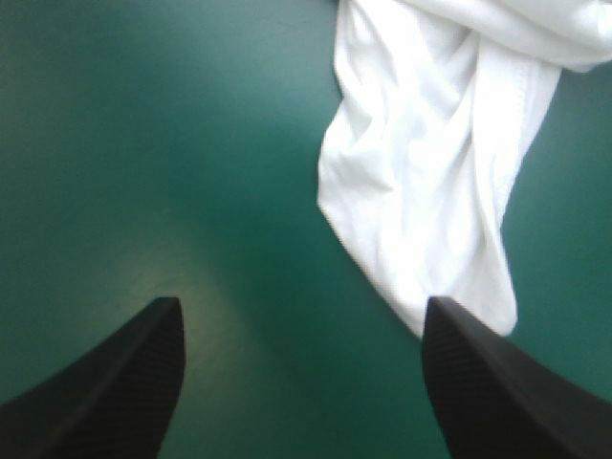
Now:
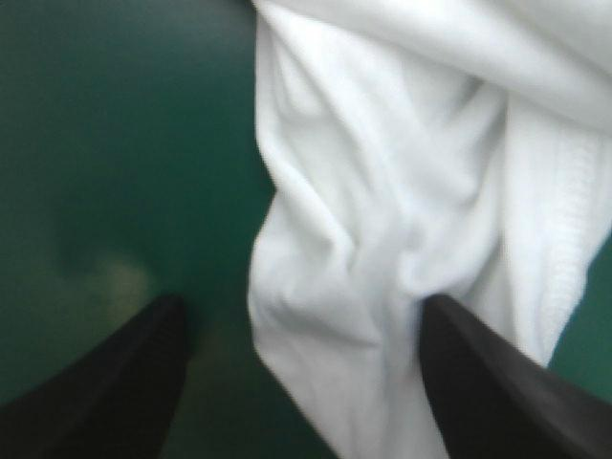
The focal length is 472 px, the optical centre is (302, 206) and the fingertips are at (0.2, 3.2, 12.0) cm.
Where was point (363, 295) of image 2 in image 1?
[387, 152]
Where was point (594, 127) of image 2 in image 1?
[526, 54]
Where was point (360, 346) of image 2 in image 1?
[384, 190]
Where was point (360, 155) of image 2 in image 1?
[392, 62]
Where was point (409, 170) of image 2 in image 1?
[422, 84]
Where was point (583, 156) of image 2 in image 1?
[521, 73]
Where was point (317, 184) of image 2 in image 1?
[366, 87]
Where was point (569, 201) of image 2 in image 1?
[512, 101]
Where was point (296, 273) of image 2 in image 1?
[350, 141]
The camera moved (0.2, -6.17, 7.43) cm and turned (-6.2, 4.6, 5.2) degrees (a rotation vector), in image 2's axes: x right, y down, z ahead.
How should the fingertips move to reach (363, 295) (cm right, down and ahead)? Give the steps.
Same point in image 1: (387, 152)
Lens distortion: small
Without the rotation = (387, 152) rotated by (6.2, -4.6, -5.2) degrees = (342, 94)
Shift in y = 94 − 295 = -201 px
Pixels from centre = 94 − 206 = -112 px
Depth = (focal length × move down − pixels from centre × move ahead) ÷ shift = (472 × (-6.17) − (-112) × 7.43) ÷ (-201) = (-2912.24 − (-832.16)) ÷ (-201) = -2080.08 ÷ (-201) = 10.3 cm
Right of the camera = (x − centre x) × depth ÷ focal length = (363 − 302) × 10.3 ÷ 472 = 1.3 cm
Down from the camera = (y − centre y) × depth ÷ focal length = (295 − 206) × 10.3 ÷ 472 = 1.9 cm
Offset = (right, down, depth) − fingertips = (1.3, 1.9, 10.3) − (0.2, 3.2, 12.0) = (1.1, -1.3, -1.7) cm
Would closing now pinch that exact spot? maybe
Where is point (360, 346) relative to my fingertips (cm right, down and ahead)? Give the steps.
Same point in image 1: (384, 190)
Lens distortion: small
Without the rotation = (384, 190) rotated by (6.2, -4.6, -5.2) degrees = (342, 133)
Shift in y = 133 − 346 = -213 px
Pixels from centre = 133 − 206 = -73 px
Depth = (focal length × move down − pixels from centre × move ahead) ÷ shift = (472 × (-6.17) − (-73) × 7.43) ÷ (-213) = (-2912.24 − (-542.39)) ÷ (-213) = -2369.85 ÷ (-213) = 11.1 cm
Right of the camera = (x − centre x) × depth ÷ focal length = (360 − 302) × 11.1 ÷ 472 = 1.4 cm
Down from the camera = (y − centre y) × depth ÷ focal length = (346 − 206) × 11.1 ÷ 472 = 3.3 cm
Offset = (right, down, depth) − fingertips = (1.4, 3.3, 11.1) − (0.2, 3.2, 12.0) = (1.2, 0.1, -0.9) cm
Would closing now pinch that exact spot? yes
